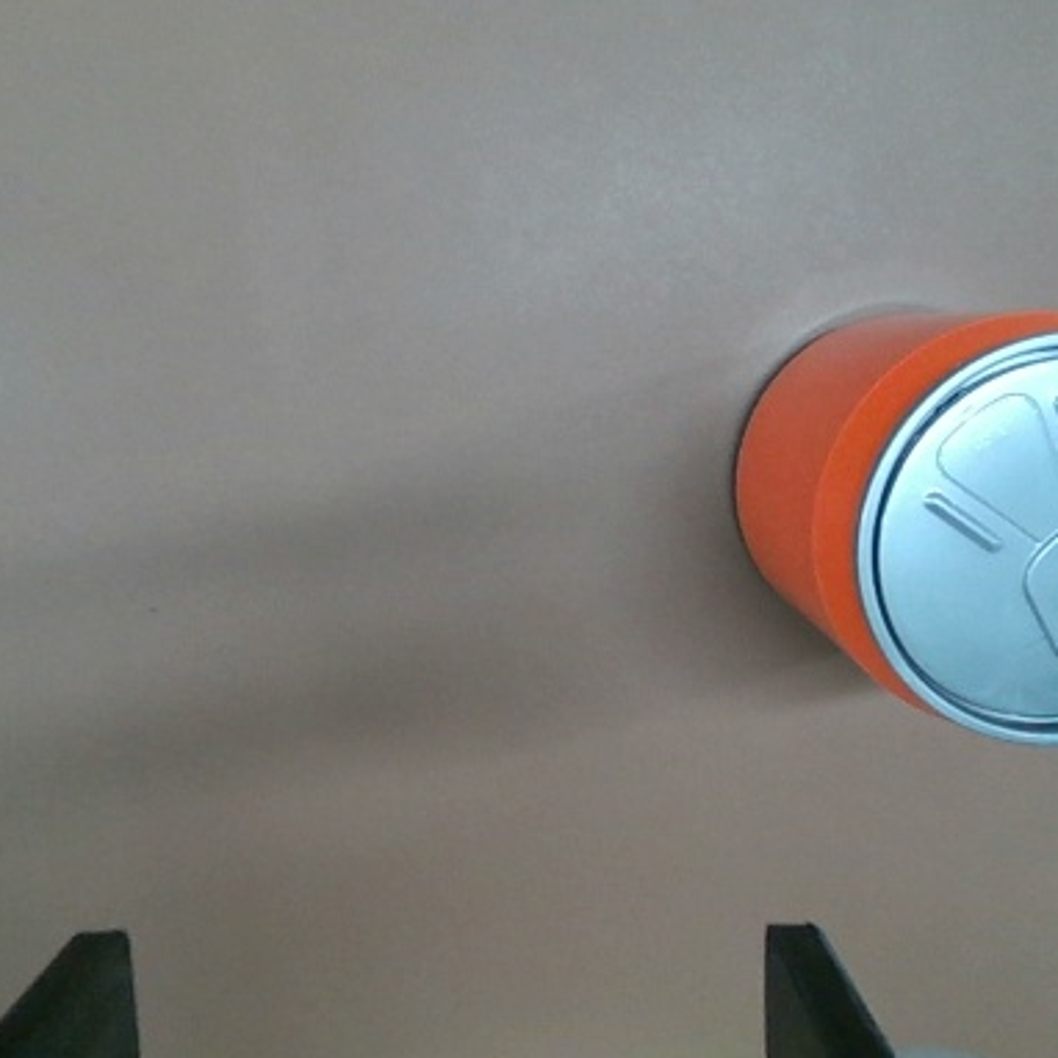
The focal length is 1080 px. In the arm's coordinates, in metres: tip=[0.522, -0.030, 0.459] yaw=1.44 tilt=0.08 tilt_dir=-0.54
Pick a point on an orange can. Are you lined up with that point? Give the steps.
Orange can: pixel (1017, 508)
Where the gripper would land: (520, 505)
Error right in the picture ~ 0.197 m
Error up in the picture ~ 0.027 m
Picture right, in the arm's axes = (cos(yaw), sin(yaw)) = (cos(1.44), sin(1.44)) = (0.130, 0.991)
Picture up, in the arm's axes = (-sin(yaw), cos(yaw)) = (-0.991, 0.130)
Move = error right * picture right + error up * picture up = 0.197 * (0.130, 0.991) + 0.027 * (-0.991, 0.130) = (-0.001, 0.199) m
Target = tip + move = (0.522, -0.030) + (-0.001, 0.199) = (0.521, 0.169) m
Length of the move = sqrt((-0.001)**2 + 0.199**2) = 0.199 m
Lined up (within 0.02 m)? 0.199 >= 0.02, so no
